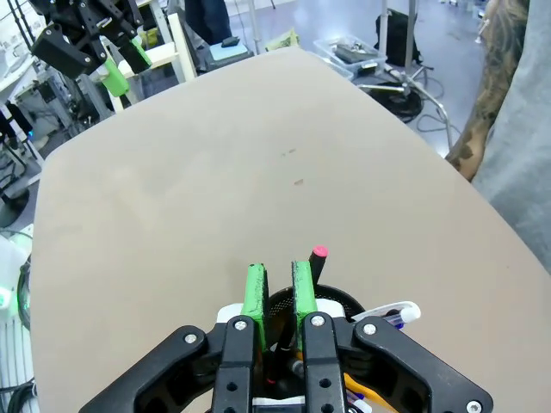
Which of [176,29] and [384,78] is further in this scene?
[384,78]

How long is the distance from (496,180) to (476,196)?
85 mm

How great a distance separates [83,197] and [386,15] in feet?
6.757

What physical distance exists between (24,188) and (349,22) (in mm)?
3074

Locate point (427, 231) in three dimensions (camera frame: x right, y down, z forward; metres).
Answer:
(0.165, 0.021, 0.314)

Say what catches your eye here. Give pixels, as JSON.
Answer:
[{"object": "pen holder", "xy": [351, 305]}, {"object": "white pen", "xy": [388, 314]}]

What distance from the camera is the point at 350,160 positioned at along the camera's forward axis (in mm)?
396

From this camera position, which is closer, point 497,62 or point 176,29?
point 497,62

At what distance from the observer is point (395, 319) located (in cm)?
15.2

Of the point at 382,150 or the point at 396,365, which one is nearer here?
the point at 396,365

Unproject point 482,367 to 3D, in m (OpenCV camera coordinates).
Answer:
(0.188, 0.142, 0.216)

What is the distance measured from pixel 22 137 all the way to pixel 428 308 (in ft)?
7.849

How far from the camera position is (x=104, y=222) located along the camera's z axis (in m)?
0.390

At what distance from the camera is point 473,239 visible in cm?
29.7

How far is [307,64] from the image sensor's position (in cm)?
57.5

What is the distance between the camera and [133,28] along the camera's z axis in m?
0.266

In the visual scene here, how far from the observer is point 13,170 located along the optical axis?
1.928 metres

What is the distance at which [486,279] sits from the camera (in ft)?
0.876
